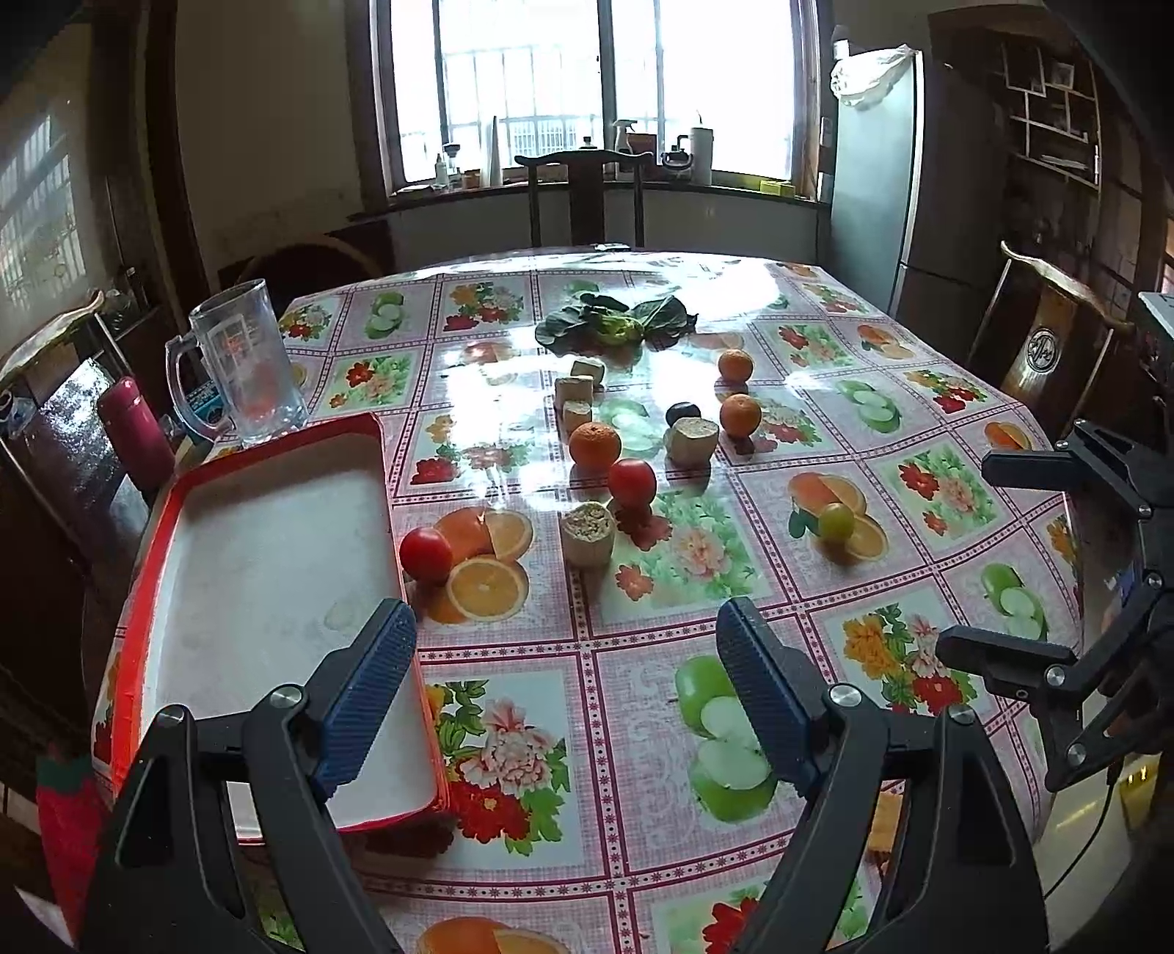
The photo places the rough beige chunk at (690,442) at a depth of 30.7 cm.
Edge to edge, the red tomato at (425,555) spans 3.1 cm.
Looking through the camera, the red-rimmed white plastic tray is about 26.6 cm away.
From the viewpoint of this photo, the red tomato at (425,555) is 24.1 cm away.
